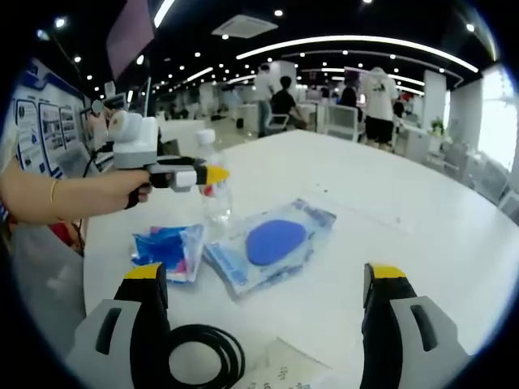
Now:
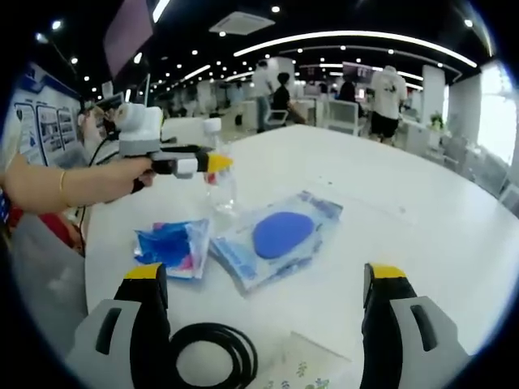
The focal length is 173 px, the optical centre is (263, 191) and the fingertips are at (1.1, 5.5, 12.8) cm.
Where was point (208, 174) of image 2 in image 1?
[205, 186]
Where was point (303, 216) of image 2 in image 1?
[296, 225]
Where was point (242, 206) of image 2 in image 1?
[236, 214]
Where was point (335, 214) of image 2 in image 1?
[328, 223]
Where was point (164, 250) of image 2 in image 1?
[160, 253]
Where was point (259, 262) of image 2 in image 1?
[251, 269]
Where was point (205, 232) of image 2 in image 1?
[199, 238]
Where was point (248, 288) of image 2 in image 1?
[239, 293]
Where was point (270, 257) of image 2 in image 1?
[261, 264]
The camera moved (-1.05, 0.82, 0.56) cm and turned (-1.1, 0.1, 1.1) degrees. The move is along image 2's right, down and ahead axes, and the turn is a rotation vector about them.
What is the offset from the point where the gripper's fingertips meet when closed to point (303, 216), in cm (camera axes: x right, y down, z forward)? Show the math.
Match in image 1: (296, 225)
Lens distortion: small
Without the rotation = (296, 225) rotated by (1.1, -0.1, -1.1) degrees = (296, 221)
Shift in x = 296 - 303 = -7 px, too small to triangulate
Depth by eye ≈ 29.2 cm
Right of the camera ≈ 7.0 cm
Down from the camera ≈ 4.4 cm
From the fingertips = (right, down, depth) - fingertips = (7.0, 4.4, 29.2) - (1.1, 5.5, 12.8) = (5.9, -1.1, 16.4) cm
Between the fingers? no
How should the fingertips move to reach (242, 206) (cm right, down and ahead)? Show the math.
Match in image 1: (236, 214)
Lens distortion: small
Without the rotation = (236, 214) rotated by (1.1, -0.1, -1.1) degrees = (236, 211)
Shift in x = 236 - 242 = -6 px, too small to triangulate
Depth by eye ≈ 34.9 cm
Right of the camera = (x - centre x) × depth / focal length = (242 - 263) × 34.9 / 173 = -4.2 cm
Down from the camera = (y - centre y) × depth / focal length = (206 - 191) × 34.9 / 173 = 3.0 cm
From the fingertips = (right, down, depth) - fingertips = (-4.2, 3.0, 34.9) - (1.1, 5.5, 12.8) = (-5.3, -2.5, 22.1) cm
Between the fingers? no
